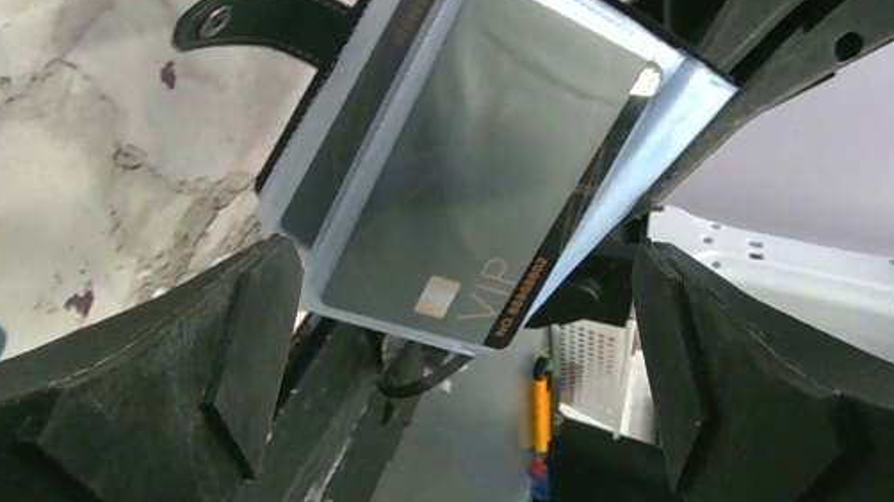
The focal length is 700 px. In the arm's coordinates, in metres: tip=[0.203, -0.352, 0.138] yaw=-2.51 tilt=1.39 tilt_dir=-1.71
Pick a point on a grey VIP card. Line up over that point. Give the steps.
Grey VIP card: at (522, 97)
Spot straight below the gripper: (3, 230)
Offset right in the picture ≈ 0.020 m
Offset up in the picture ≈ 0.034 m
Picture right, in the arm's axes = (cos(yaw), sin(yaw)) = (cos(-2.51), sin(-2.51)) = (-0.807, -0.590)
Picture up, in the arm's axes = (-sin(yaw), cos(yaw)) = (0.590, -0.807)
Move = offset right * picture right + offset up * picture up = 0.020 * (-0.807, -0.590) + 0.034 * (0.590, -0.807) = (0.004, -0.039) m
Goal = tip + move = (0.203, -0.352) + (0.004, -0.039) = (0.207, -0.391) m
Distance to move = sqrt(0.004^2 + (-0.039)^2) = 0.039 m
Lined up to begin with (within 0.02 m)? 0.039 >= 0.02, so no
